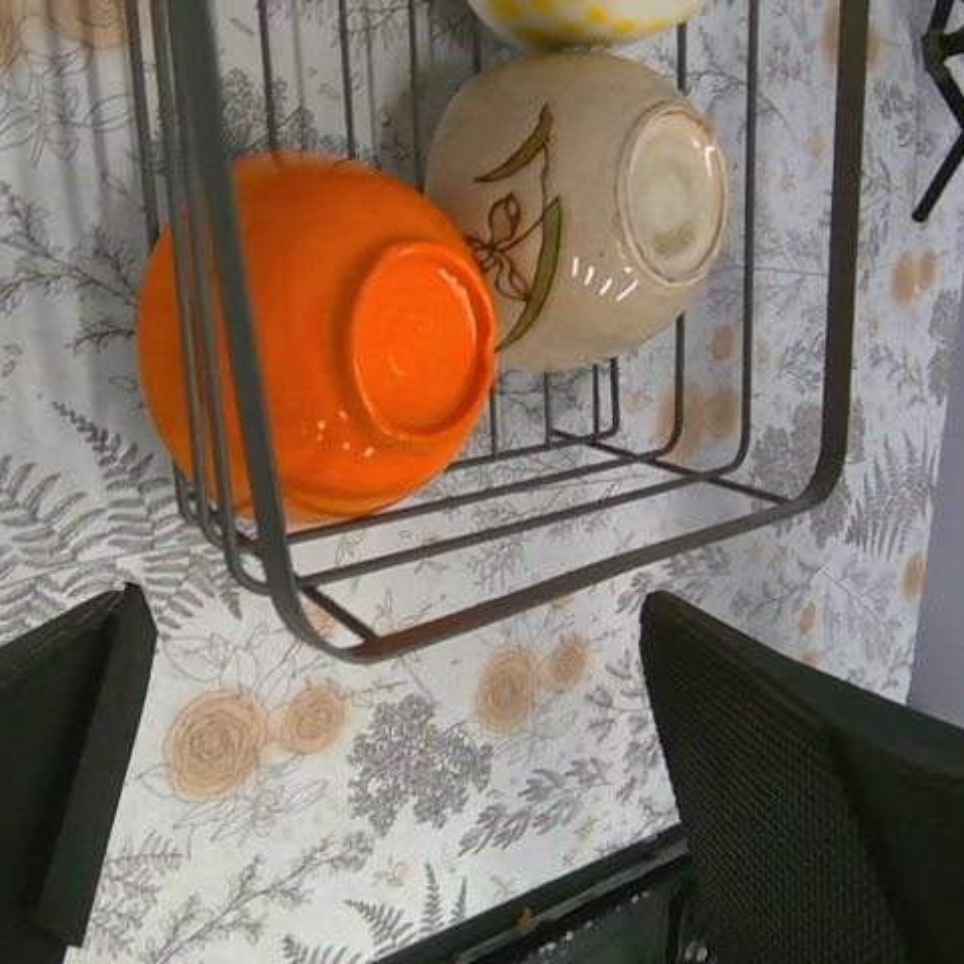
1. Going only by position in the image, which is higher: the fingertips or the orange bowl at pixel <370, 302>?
the orange bowl at pixel <370, 302>
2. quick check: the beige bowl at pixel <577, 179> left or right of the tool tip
right
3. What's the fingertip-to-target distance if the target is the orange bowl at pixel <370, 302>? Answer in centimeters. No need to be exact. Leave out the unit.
10
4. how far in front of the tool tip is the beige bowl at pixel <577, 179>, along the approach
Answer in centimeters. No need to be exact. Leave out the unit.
17
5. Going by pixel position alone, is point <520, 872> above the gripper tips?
no
